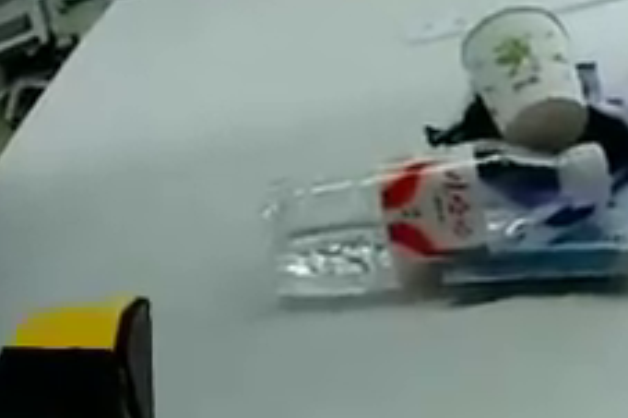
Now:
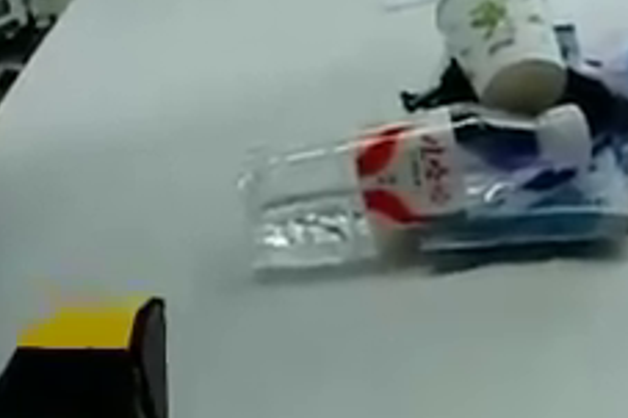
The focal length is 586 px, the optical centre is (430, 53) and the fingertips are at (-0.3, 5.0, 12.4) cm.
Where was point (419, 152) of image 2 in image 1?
[442, 188]
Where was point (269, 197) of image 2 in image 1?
[294, 227]
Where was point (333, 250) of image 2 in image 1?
[355, 280]
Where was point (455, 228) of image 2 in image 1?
[476, 262]
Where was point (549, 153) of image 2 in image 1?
[569, 190]
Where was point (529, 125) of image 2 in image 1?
[551, 163]
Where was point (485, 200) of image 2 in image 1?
[506, 235]
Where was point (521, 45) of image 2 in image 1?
[545, 83]
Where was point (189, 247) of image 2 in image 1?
[211, 270]
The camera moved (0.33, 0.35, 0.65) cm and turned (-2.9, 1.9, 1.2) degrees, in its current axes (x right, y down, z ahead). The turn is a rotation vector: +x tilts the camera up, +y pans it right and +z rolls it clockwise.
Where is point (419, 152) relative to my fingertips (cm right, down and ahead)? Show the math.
Same point in image 1: (442, 188)
Lens distortion: small
Corrected for the turn = (442, 188) rotated by (2.9, -1.9, -1.2) degrees = (425, 157)
Shift in x = 425 - 419 = 6 px, too small to triangulate
Depth by eye ~ 26.7 cm
Right of the camera = (x - centre x) * depth / focal length = (419 - 430) * 26.7 / 586 = -0.5 cm
Down from the camera = (y - centre y) * depth / focal length = (152 - 53) * 26.7 / 586 = 4.5 cm
From the fingertips = (right, down, depth) - fingertips = (-0.5, 4.5, 26.7) - (-0.3, 5.0, 12.4) = (-0.2, -0.5, 14.3) cm
Between the fingers? no
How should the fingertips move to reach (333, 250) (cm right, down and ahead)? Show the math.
Same point in image 1: (355, 280)
Lens distortion: too large to triangulate
Depth by eye ~ 29.1 cm
Right of the camera ~ -5.1 cm
Down from the camera ~ 10.3 cm
From the fingertips = (right, down, depth) - fingertips = (-5.1, 10.3, 29.1) - (-0.3, 5.0, 12.4) = (-4.8, 5.3, 16.7) cm
Between the fingers? no
